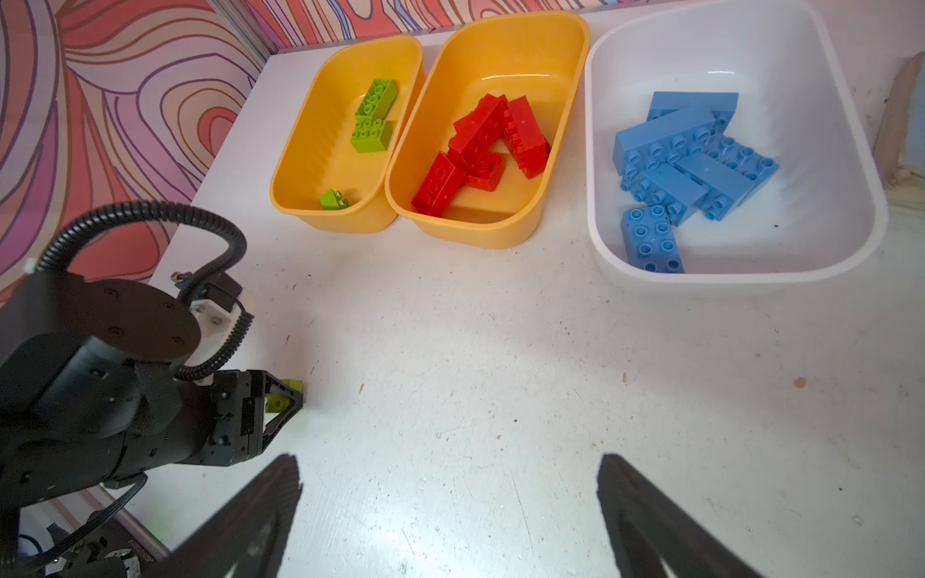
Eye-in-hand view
Would turning the camera left reduce the error in centring the blue legos @ (690, 160)?
no
From the camera's view, is it untrue that the red legos @ (481, 145) is not to the right of the blue legos @ (690, 160)?
no
